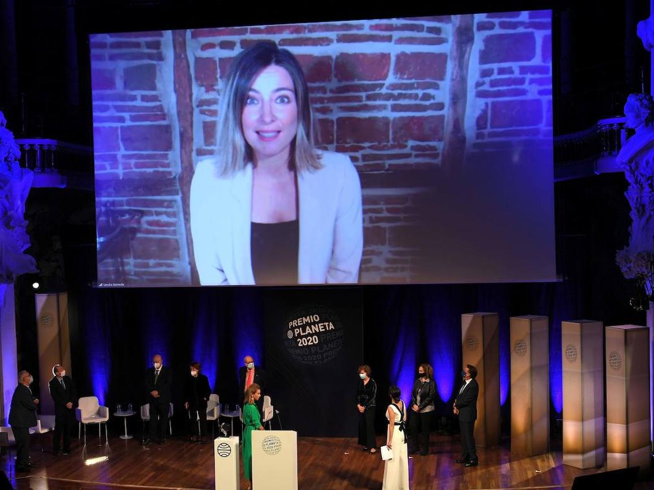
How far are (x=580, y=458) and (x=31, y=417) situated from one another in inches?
277

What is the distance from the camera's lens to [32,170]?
12821mm

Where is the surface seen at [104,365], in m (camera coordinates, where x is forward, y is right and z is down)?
(13.08, -3.54, 1.92)

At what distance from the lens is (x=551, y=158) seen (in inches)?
438

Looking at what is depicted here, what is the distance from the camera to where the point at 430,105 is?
11128 mm

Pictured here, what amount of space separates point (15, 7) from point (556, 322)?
10588 mm

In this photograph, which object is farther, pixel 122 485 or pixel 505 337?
pixel 505 337

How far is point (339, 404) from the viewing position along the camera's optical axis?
12.1 m

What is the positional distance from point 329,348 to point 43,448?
170 inches

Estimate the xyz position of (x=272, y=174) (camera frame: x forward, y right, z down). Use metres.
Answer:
(11.44, -0.75, -0.98)

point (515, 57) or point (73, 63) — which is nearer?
point (515, 57)

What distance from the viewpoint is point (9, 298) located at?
12.2m

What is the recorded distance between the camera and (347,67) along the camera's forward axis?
11.2 m

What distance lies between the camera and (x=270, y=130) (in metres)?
11.4

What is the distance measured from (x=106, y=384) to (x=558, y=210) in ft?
25.6

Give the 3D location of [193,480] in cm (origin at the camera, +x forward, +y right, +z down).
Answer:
(1015, -164, 290)

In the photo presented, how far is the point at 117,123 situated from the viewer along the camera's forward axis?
1164 cm

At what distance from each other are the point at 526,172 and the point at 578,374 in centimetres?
272

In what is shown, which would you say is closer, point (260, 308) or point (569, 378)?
point (569, 378)

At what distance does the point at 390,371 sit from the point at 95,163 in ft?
17.6

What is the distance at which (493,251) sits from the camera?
11.2 m
